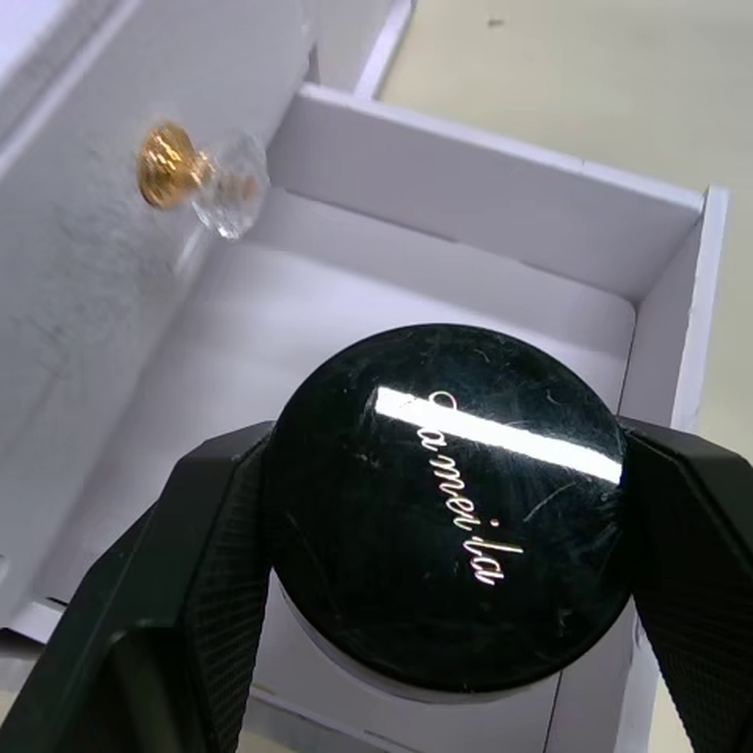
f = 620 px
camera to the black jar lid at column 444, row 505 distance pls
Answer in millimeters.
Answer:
75mm
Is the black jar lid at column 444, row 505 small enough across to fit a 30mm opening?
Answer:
no
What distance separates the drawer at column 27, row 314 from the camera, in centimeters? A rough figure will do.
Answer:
9cm
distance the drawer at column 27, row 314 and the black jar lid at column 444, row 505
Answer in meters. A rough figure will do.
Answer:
0.07m
